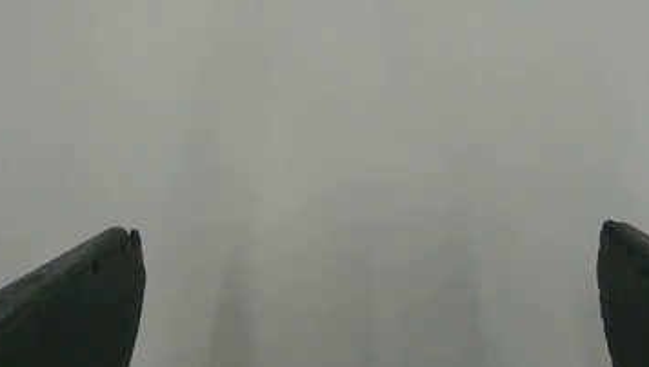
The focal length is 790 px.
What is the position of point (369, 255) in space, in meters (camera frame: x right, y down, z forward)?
(0.013, 0.020, 0.218)

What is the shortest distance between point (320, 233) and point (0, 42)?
0.403 feet

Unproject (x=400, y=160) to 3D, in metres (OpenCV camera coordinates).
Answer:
(0.023, -0.007, 0.229)

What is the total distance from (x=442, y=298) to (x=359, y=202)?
0.036 meters

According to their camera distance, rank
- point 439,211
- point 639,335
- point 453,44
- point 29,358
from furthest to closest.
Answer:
point 453,44
point 439,211
point 639,335
point 29,358

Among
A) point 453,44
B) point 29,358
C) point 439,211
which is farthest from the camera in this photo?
point 453,44

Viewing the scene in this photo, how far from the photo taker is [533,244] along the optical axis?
21.6 centimetres

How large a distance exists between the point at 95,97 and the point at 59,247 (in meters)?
0.049

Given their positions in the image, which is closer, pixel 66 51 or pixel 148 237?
pixel 148 237

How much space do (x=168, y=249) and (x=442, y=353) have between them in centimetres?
8.1

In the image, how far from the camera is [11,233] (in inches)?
8.96

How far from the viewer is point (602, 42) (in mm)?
242

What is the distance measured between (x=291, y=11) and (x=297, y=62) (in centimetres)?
2.0

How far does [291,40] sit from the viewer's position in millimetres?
250

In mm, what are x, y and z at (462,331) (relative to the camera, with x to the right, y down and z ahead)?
(37, 39, 208)

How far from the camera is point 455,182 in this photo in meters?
0.226

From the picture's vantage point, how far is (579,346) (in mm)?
204

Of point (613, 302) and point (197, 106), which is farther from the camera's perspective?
point (197, 106)

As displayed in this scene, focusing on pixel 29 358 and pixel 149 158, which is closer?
pixel 29 358

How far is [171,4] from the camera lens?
0.259 metres

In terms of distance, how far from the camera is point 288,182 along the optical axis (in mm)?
229

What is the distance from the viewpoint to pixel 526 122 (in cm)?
23.2
